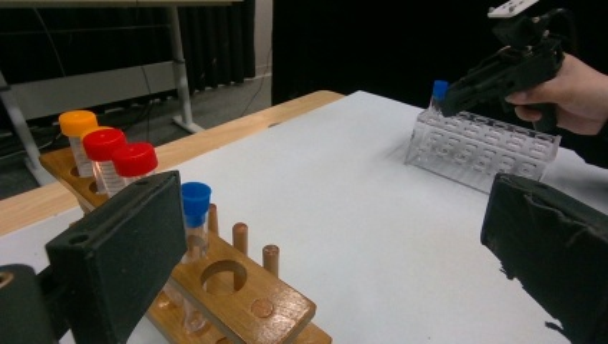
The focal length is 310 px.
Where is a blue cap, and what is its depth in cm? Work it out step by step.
Pixel: (195, 189)
Opposite edges: (195, 182), (195, 227)
Size in pixels = 227 - 182 = 45 px
Real size ≈ 2.3 cm
Distance from the camera = focal length × real size / size in pixels = 310 × 2.3 / 45 = 15.8 cm
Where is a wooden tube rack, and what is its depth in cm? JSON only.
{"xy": [255, 311], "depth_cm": 14.0}
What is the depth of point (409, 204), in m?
0.361
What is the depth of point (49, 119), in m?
1.703
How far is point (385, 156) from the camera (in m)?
0.454
